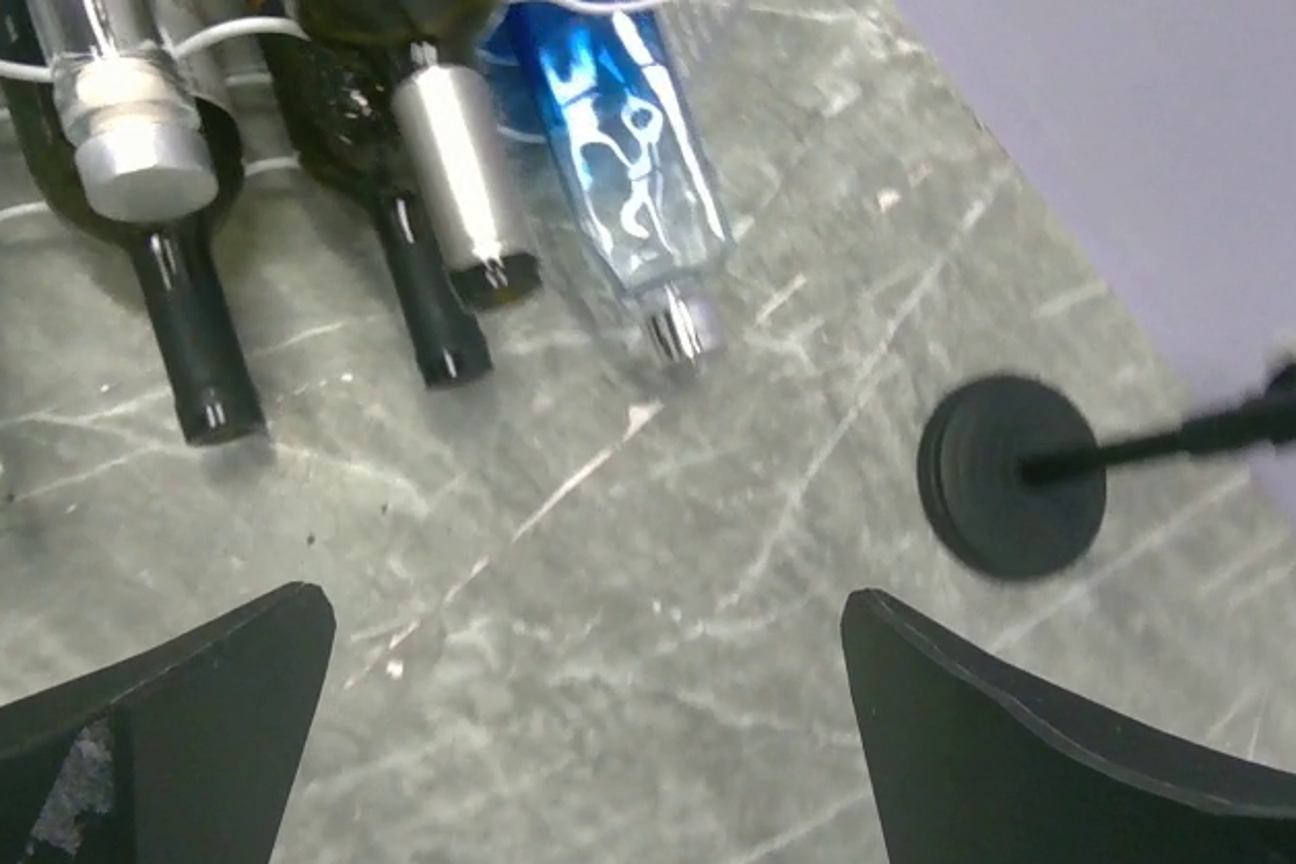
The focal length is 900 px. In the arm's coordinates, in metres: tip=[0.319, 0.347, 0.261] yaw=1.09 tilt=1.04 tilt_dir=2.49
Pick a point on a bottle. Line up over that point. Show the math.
Bottle: at (595, 60)
Going straight down, the gripper lands at: (444, 617)
Offset right in the image ≈ 0.050 m
Offset up in the image ≈ 0.228 m
Image right, in the arm's axes = (cos(yaw), sin(yaw)) = (cos(1.09), sin(1.09)) = (0.462, 0.887)
Image up, in the arm's axes = (-sin(yaw), cos(yaw)) = (-0.887, 0.462)
Move = offset right × image right + offset up × image up = 0.050 × (0.462, 0.887) + 0.228 × (-0.887, 0.462) = (-0.179, 0.150) m
New position = tip + move = (0.319, 0.347) + (-0.179, 0.150) = (0.140, 0.497) m
Distance to move = √((-0.179)² + 0.150²) = 0.234 m
Already lined up (within 0.02 m)? 0.234 ≥ 0.02, so no
